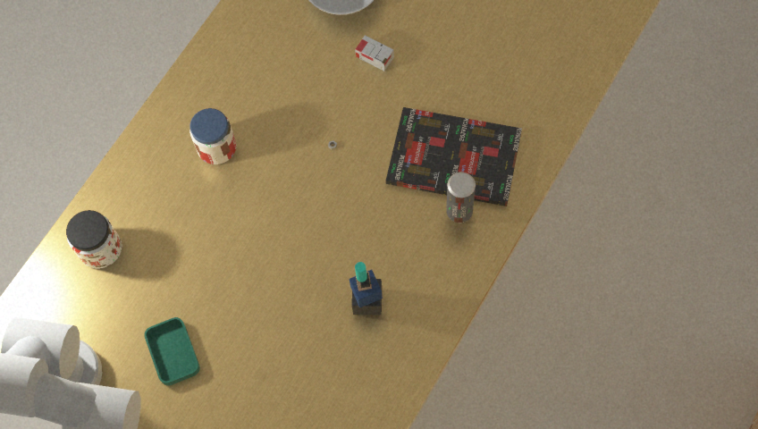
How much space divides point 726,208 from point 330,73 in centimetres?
132.4

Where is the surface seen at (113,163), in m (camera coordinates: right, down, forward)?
(-0.545, -0.106, 2.432)

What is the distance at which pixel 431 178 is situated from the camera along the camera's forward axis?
2.375 m

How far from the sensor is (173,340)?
227.7 cm

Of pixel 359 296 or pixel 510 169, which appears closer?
pixel 359 296

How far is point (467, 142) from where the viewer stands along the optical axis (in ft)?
7.882

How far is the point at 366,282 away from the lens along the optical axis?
7.099 ft

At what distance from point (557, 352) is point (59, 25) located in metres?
1.760

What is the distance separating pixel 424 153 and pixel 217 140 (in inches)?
16.35

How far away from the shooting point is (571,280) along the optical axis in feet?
10.432

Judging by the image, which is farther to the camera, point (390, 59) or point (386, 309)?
point (390, 59)

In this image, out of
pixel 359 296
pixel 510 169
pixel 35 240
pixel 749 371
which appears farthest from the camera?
pixel 35 240

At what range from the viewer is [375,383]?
2.233 m

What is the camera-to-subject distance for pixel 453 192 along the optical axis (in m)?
2.234

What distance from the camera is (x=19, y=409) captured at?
191.8cm

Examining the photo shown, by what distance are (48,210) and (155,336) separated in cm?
117.0

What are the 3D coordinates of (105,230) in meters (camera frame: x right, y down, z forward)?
(-0.522, 0.030, 2.261)

